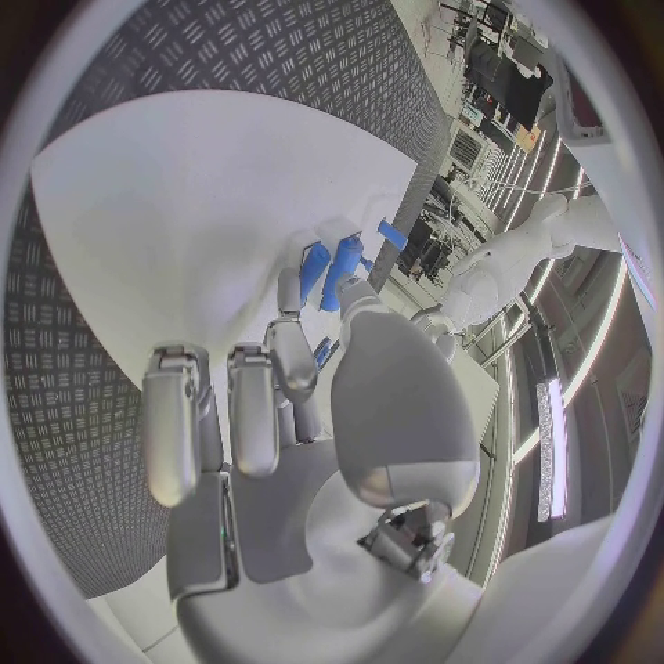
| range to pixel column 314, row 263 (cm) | 12.3 |
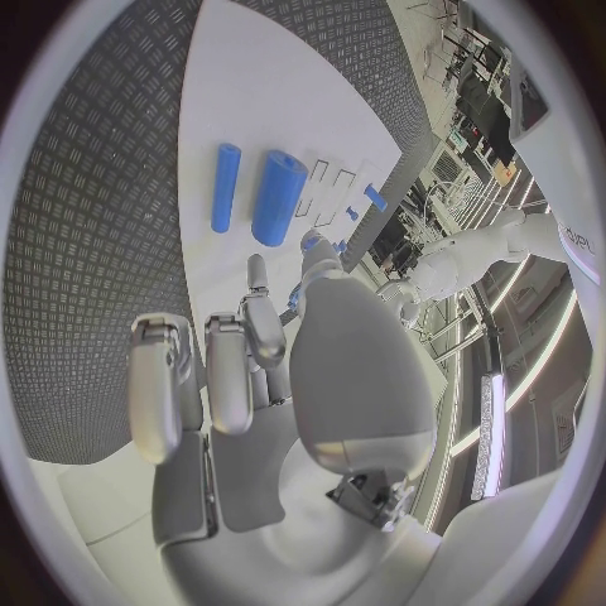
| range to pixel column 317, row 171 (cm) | 14.6 |
